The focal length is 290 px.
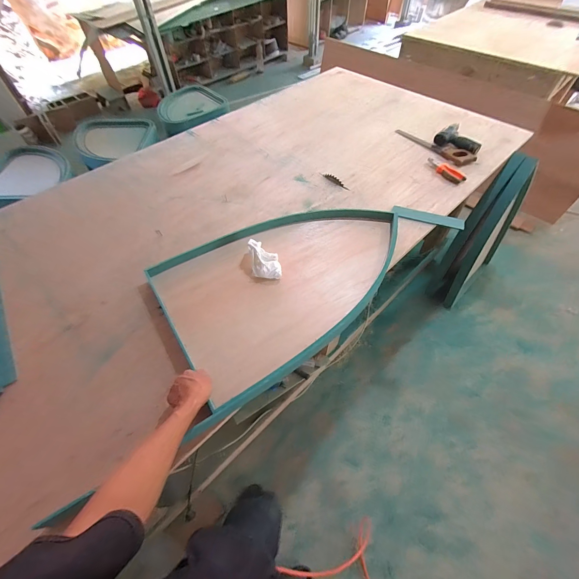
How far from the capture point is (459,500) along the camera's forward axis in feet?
3.907

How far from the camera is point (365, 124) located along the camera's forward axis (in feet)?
4.659

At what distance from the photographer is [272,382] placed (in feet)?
2.219

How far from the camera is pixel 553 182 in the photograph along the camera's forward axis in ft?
6.422

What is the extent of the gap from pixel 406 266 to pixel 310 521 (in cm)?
138.4

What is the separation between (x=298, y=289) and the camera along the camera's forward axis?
85.1cm

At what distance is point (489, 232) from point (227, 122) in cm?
137.7

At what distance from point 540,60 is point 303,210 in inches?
81.35

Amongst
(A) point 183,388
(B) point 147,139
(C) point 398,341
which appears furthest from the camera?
(B) point 147,139

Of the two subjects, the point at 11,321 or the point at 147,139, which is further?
the point at 147,139

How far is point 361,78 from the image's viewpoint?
1650mm

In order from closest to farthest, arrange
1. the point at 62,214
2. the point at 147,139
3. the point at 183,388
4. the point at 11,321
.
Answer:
the point at 183,388, the point at 11,321, the point at 62,214, the point at 147,139

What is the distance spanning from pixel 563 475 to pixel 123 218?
6.611 feet

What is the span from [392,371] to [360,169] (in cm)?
100.2

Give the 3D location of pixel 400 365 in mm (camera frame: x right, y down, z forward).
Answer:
(581, 399, 1509)

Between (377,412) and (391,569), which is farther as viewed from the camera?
(377,412)

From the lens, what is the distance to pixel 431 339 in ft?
5.184

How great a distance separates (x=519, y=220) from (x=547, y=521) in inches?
71.26

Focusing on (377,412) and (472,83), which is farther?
(472,83)

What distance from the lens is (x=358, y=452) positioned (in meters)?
1.296

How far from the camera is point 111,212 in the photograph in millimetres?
1030

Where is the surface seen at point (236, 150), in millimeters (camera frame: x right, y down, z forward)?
(-238, -619, 1284)

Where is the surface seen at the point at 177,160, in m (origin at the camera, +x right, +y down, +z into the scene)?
(-0.470, -0.543, 1.214)
